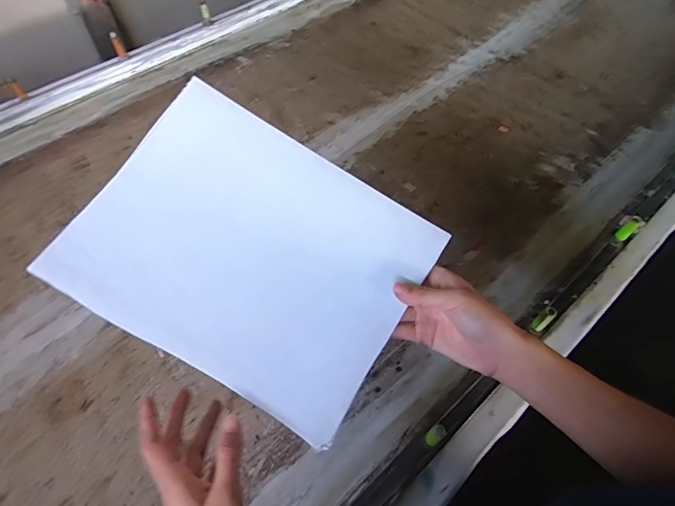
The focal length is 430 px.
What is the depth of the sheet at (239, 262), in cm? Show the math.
Edge pixels: (113, 175), (385, 345)
Real size ≈ 27.5 cm
Size in the image = √((385 - 113)² + (345 - 175)²) = 321 px
Distance from the camera = focal length × real size / size in the image = 430 × 27.5 / 321 = 36.8 cm
